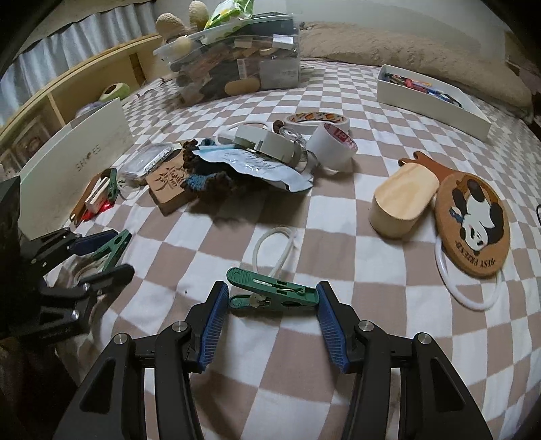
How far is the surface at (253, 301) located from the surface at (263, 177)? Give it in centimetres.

8.2 centimetres

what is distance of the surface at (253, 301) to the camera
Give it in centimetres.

11.5 centimetres

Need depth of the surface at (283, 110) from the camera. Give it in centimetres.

31.2 centimetres

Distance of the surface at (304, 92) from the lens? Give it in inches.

14.9 inches

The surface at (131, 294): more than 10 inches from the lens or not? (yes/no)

No

